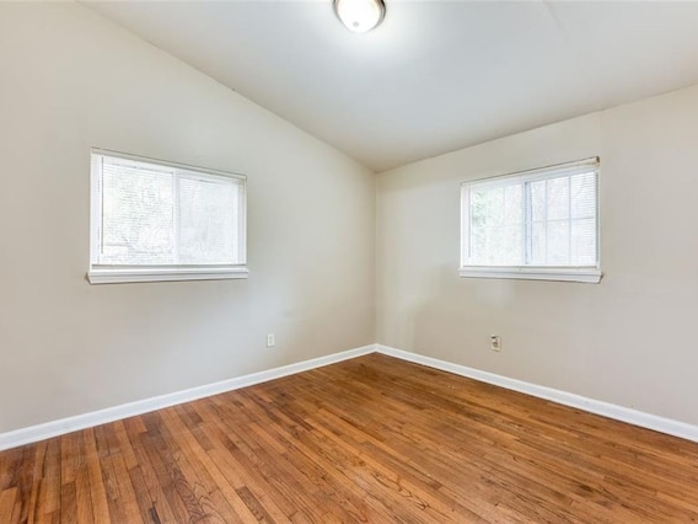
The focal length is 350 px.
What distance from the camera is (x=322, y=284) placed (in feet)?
12.5

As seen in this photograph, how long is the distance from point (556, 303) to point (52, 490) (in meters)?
3.41

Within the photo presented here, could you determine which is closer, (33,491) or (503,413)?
(33,491)

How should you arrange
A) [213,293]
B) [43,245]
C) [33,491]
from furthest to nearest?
[213,293]
[43,245]
[33,491]

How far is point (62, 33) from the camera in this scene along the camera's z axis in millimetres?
2305

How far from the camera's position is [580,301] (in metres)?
2.65

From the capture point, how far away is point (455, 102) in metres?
2.72

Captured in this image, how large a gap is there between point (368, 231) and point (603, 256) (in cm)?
239

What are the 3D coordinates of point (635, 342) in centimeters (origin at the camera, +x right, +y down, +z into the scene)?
(197, 55, 240)

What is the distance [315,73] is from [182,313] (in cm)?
216

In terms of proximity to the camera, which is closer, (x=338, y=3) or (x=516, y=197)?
(x=338, y=3)

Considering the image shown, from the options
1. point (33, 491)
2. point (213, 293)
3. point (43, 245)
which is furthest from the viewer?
point (213, 293)

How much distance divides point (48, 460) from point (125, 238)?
145 cm

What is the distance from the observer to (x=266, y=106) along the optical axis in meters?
3.26

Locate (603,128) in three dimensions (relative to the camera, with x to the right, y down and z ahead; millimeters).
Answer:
(1839, -961, 2519)

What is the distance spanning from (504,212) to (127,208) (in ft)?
10.3

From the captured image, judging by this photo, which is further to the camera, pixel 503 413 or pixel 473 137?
pixel 473 137

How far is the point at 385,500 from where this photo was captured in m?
1.65

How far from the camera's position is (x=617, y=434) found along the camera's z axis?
88.4 inches

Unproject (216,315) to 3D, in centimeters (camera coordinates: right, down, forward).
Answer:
(-115, 46, 300)

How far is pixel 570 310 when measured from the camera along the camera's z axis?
2702 millimetres

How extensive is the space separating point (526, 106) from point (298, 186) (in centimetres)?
212

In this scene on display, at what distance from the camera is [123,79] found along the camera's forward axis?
2.54m
